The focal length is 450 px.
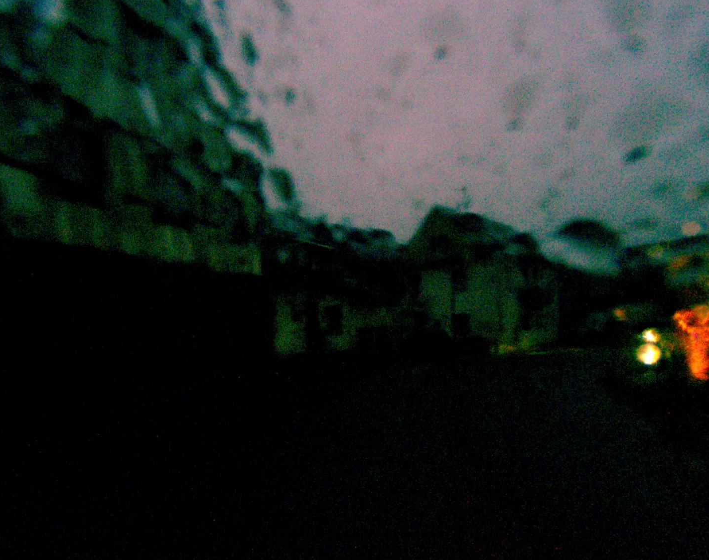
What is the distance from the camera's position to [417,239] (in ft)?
117

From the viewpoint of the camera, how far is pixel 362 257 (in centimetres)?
3075

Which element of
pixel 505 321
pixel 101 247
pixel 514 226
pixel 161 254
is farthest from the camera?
pixel 514 226

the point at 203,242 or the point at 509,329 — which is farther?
the point at 509,329

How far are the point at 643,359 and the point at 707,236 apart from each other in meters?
32.8

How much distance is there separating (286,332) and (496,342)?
17.8 metres

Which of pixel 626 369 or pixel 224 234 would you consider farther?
pixel 626 369

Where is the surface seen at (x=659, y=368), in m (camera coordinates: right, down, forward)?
(11.72, 3.49, 17.97)

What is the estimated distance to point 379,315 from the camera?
26391 mm

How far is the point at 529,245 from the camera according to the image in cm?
3552

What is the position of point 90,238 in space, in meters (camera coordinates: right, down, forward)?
(-3.96, -0.61, 6.65)

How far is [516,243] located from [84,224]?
109 feet

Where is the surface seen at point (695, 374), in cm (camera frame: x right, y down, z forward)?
(1112, 314, 1526)

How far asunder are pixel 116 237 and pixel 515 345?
29.7 meters

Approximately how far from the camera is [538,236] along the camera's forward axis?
119 ft

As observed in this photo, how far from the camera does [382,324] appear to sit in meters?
26.9

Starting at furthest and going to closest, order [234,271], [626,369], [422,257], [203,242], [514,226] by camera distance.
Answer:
[514,226], [422,257], [626,369], [234,271], [203,242]

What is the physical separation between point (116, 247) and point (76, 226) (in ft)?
2.31

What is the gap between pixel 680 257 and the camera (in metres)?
48.1

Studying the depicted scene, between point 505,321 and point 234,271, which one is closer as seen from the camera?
point 234,271

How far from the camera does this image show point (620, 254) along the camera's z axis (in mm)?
54022

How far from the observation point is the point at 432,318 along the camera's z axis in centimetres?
3451

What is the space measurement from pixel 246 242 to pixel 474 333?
2444 centimetres
